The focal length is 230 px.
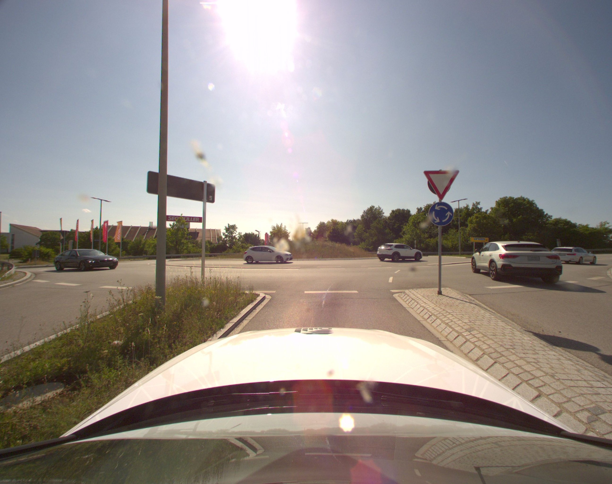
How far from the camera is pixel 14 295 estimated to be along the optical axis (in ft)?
23.7

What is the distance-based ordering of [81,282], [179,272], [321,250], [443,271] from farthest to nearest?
[321,250], [179,272], [443,271], [81,282]

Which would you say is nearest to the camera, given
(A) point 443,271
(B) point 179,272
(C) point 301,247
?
(A) point 443,271

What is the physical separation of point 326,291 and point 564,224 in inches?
3188

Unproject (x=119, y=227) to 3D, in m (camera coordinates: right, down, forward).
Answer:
(-36.80, -2.44, 44.23)

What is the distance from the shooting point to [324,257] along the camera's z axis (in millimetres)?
25462

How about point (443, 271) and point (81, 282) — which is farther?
point (443, 271)

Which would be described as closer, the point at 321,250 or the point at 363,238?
the point at 321,250

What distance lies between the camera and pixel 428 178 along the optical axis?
5700mm

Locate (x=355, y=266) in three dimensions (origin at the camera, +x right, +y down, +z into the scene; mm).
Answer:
(2967, 1650, 14939)

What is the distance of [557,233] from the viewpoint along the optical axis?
46254mm

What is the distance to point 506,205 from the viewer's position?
54.0m

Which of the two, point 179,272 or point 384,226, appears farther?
point 384,226

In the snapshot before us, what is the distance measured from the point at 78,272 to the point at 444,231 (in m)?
67.9

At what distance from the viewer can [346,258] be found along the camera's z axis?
847 inches

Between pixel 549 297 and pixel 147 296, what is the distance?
9980 mm

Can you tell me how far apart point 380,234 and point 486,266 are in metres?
47.9

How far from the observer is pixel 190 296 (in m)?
4.57

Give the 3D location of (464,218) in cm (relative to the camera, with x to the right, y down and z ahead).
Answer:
(3899, -559, 5799)

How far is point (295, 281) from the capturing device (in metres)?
8.69

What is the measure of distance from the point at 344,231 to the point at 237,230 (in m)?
33.0

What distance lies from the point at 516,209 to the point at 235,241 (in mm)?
66559

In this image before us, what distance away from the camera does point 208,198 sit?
5.99 meters
